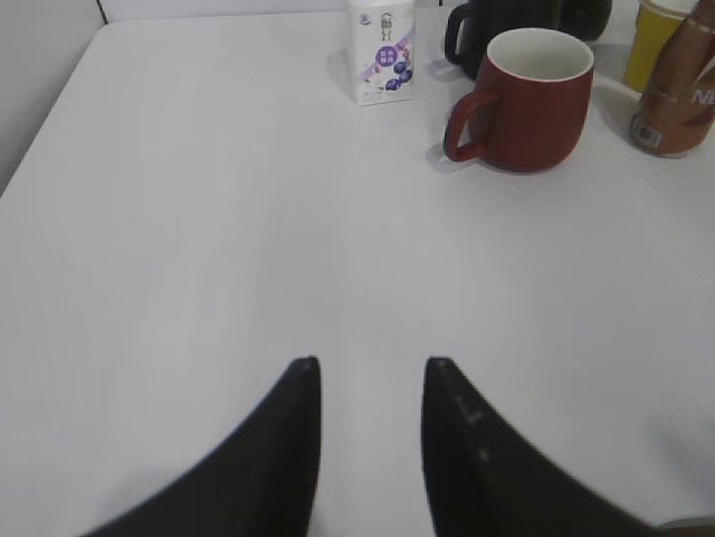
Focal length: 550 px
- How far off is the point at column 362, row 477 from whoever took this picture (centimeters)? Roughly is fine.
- The point at column 362, row 477 sits about 28 centimeters away.
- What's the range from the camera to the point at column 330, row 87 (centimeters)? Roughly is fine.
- Maybe 54 centimeters.
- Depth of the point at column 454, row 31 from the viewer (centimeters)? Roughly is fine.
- The point at column 454, row 31 sits about 49 centimeters away.
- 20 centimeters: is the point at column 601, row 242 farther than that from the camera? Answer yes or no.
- yes
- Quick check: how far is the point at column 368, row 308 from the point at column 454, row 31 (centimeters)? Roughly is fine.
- About 28 centimeters, straight-line.
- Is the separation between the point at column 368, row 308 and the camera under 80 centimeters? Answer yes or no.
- yes
